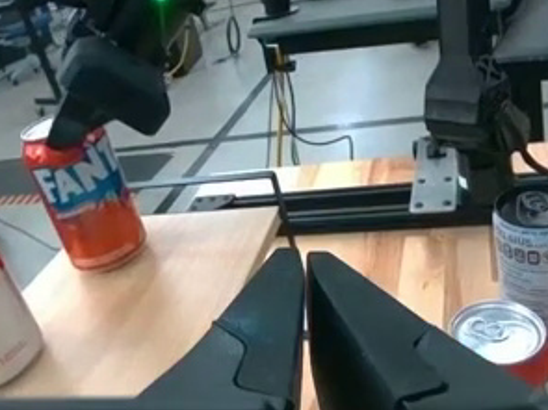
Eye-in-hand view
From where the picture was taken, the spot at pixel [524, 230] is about 0.393 metres away.
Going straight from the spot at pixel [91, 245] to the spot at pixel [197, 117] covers 3.185 metres.
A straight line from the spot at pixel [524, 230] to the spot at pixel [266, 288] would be 0.345 metres long.
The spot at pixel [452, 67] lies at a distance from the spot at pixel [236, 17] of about 4.844 metres.
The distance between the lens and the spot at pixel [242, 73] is 4.123 metres.
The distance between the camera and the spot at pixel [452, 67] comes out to 0.591 metres.
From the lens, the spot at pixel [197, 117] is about 3.601 metres away.
